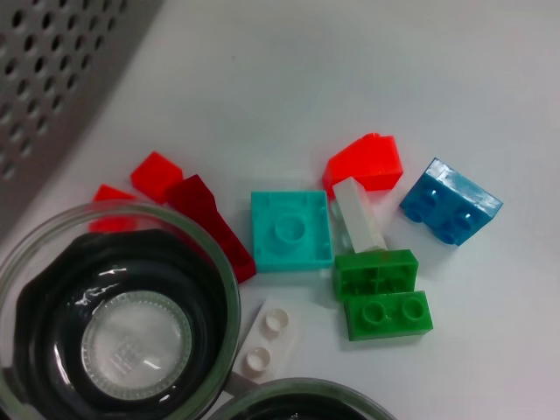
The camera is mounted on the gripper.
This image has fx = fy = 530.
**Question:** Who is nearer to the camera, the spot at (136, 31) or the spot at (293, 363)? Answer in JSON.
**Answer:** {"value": "spot at (293, 363)"}

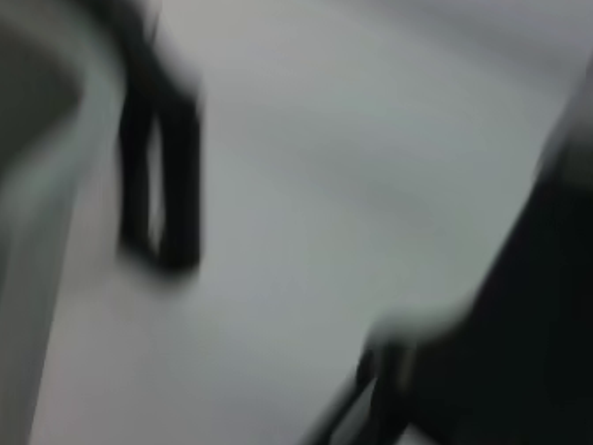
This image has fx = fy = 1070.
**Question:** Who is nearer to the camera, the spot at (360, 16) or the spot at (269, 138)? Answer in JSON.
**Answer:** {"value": "spot at (269, 138)"}

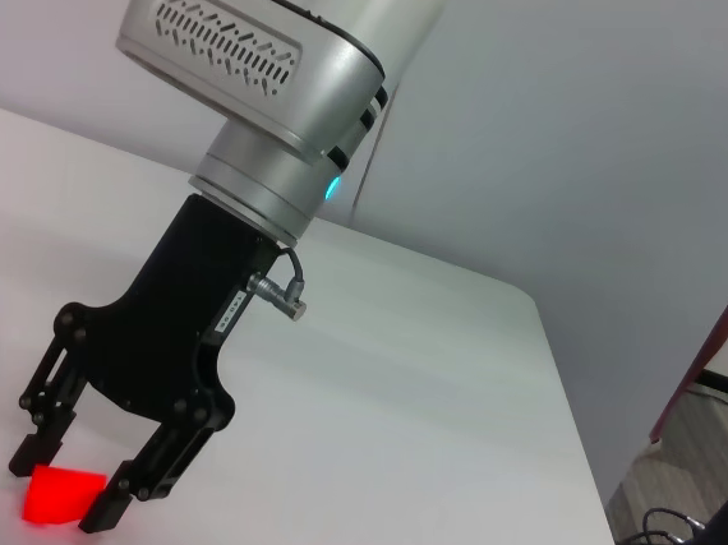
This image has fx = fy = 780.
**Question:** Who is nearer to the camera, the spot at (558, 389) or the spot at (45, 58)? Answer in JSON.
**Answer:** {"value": "spot at (558, 389)"}

